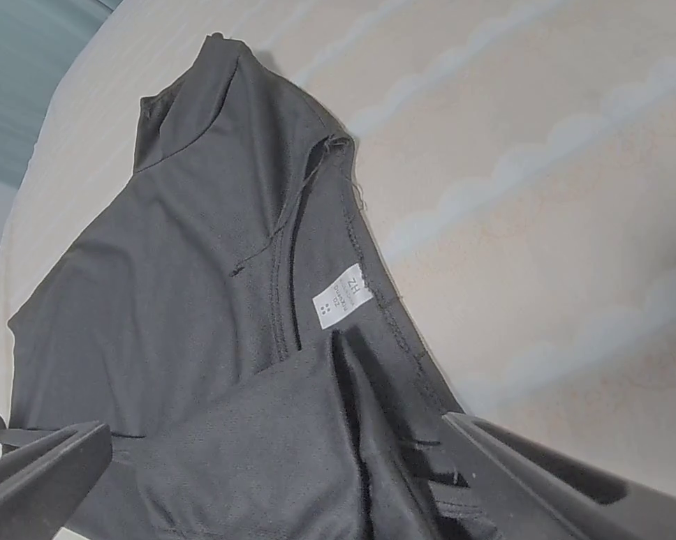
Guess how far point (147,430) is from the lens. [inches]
8.9 inches
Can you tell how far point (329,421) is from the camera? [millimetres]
154 millimetres
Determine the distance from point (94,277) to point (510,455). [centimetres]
38.6 centimetres
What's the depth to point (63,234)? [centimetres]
43.9 centimetres
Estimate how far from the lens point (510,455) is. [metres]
0.072 metres
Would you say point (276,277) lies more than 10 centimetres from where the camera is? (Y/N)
Y
